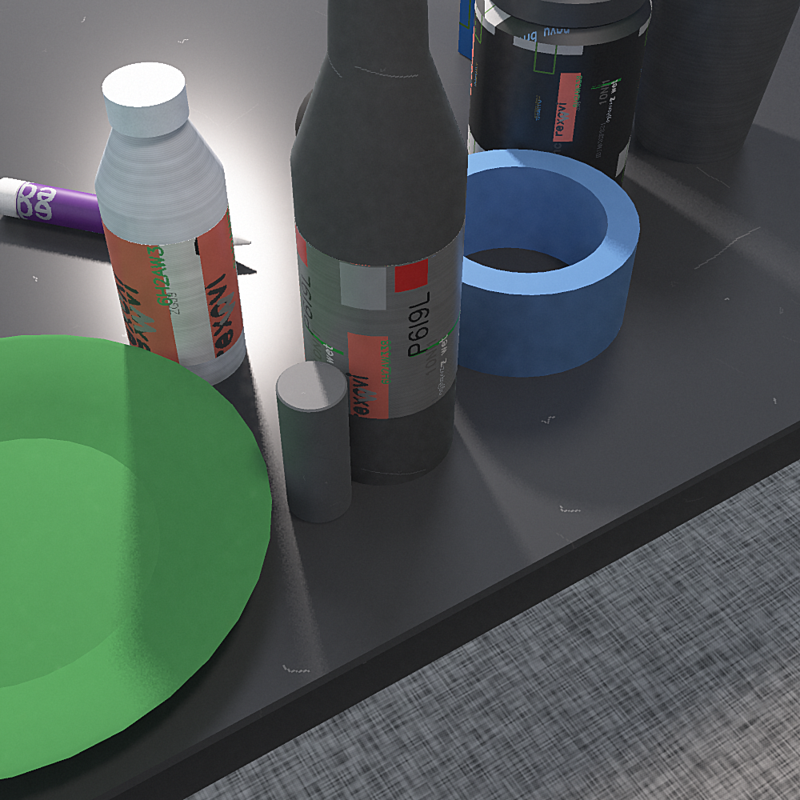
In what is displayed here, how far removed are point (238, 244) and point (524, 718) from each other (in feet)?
2.63

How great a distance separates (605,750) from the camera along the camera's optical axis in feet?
3.96

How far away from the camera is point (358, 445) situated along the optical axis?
0.46 m

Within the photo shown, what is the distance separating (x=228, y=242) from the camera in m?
0.48

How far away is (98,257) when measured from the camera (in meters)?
0.58

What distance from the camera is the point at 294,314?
0.55 m

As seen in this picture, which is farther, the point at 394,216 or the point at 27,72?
the point at 27,72

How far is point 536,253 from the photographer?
0.58 metres

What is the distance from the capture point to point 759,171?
62.8cm

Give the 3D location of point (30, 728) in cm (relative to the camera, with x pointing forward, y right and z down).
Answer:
(38.9, -12.1, 10.8)

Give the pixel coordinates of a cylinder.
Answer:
[315,440]

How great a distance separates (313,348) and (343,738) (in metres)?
0.86

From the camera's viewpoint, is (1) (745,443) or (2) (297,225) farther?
(1) (745,443)

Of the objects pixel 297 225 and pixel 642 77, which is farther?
pixel 642 77

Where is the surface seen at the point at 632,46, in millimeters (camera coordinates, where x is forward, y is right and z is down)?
(531, 104, -158)

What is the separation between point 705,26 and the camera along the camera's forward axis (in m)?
0.57

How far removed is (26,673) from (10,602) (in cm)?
3.2

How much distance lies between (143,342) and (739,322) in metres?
0.27
